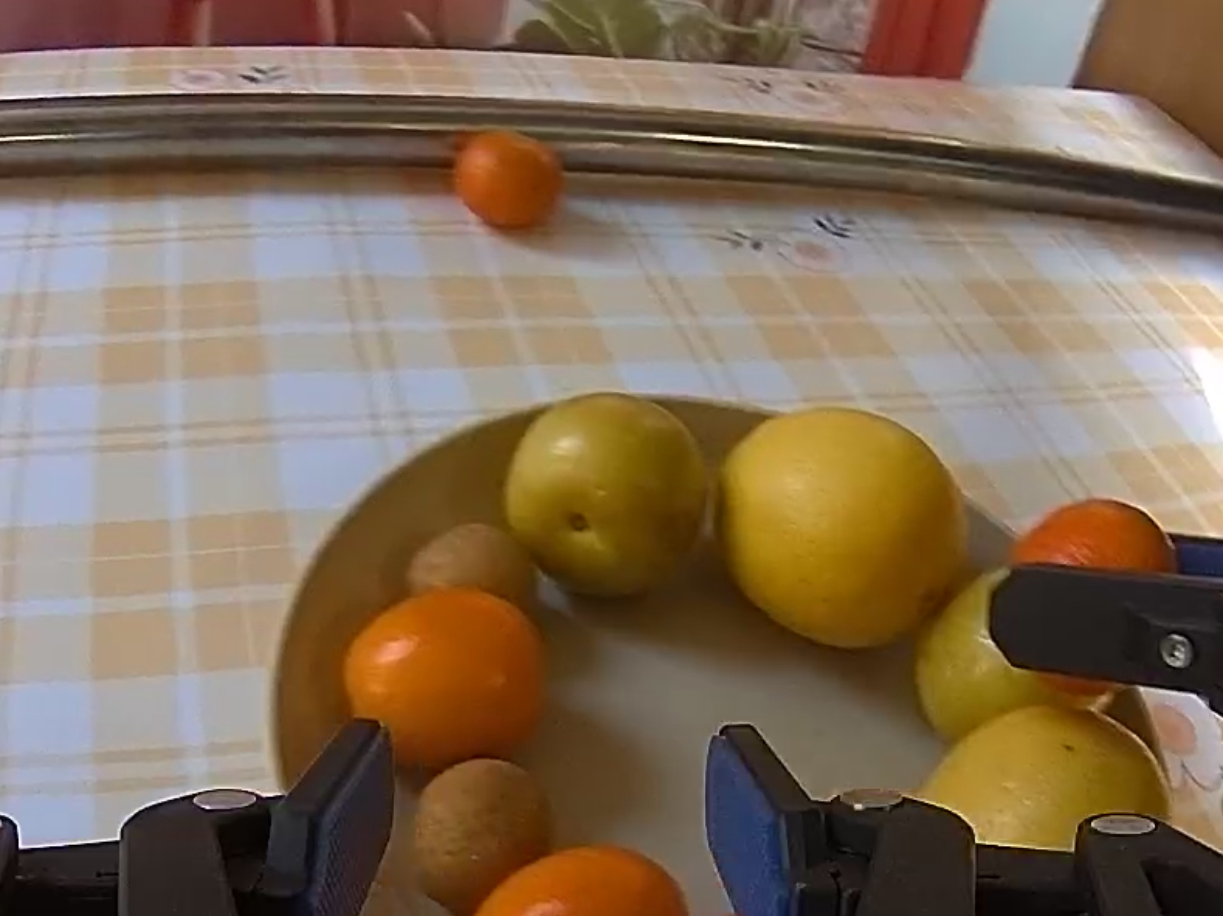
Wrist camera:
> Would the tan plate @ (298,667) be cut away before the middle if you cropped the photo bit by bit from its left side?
Yes
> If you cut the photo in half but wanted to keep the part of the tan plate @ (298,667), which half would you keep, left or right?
Left
